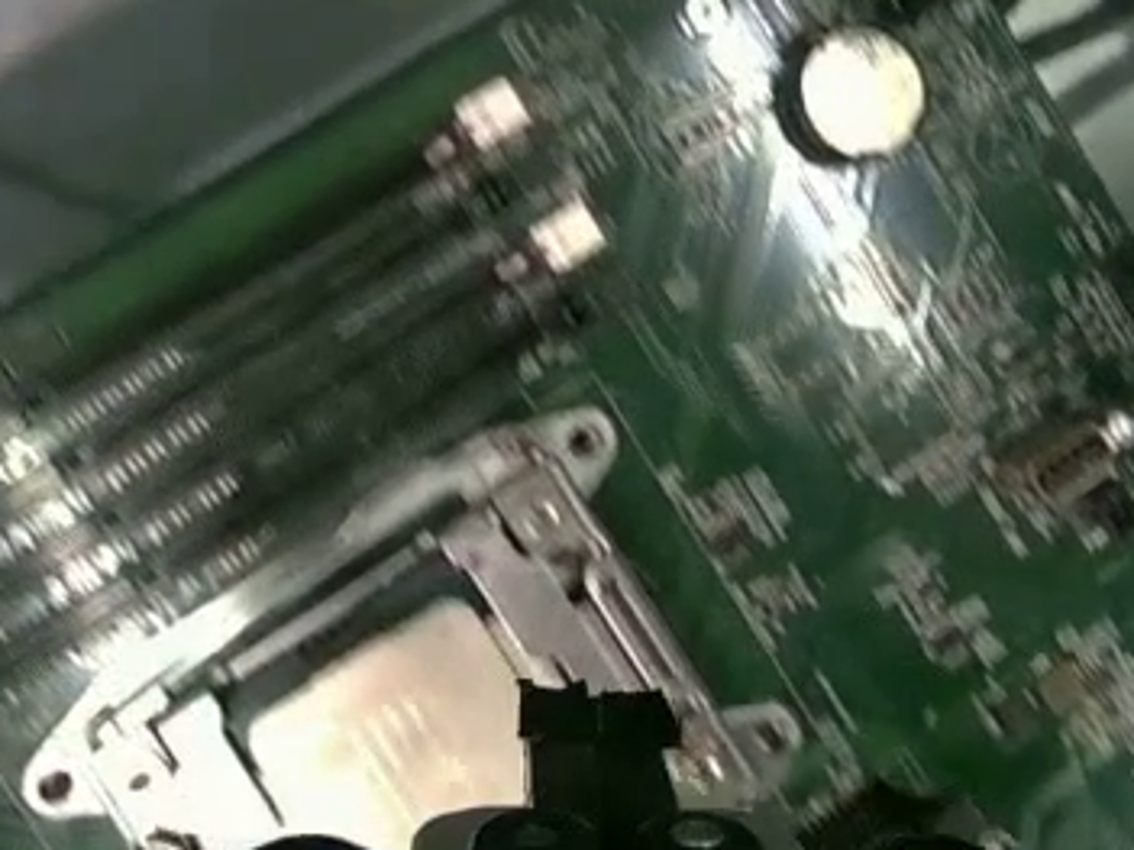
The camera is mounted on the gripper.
The z-distance from the camera to the round coin battery is 204 mm.
The real width of the round coin battery is roughly 23 mm.
